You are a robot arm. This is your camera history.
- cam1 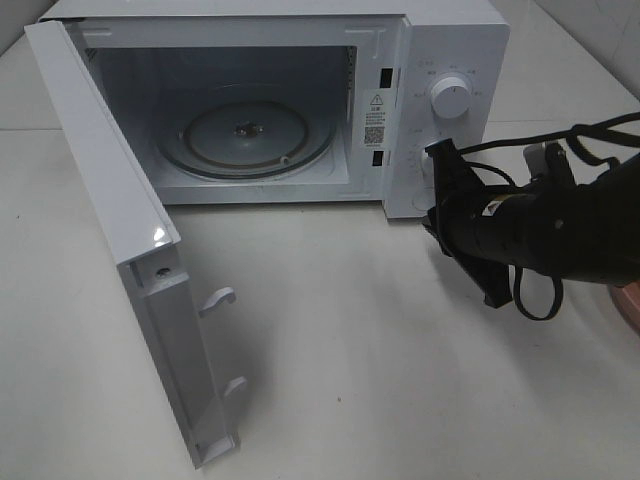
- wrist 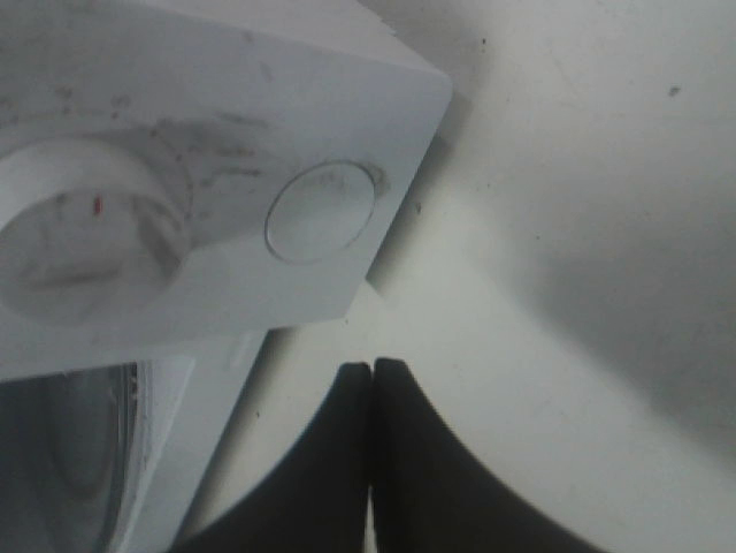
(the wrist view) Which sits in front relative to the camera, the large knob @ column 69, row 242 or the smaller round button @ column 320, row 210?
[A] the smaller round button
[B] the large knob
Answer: B
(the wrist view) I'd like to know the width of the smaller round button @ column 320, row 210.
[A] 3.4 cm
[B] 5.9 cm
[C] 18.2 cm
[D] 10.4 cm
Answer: A
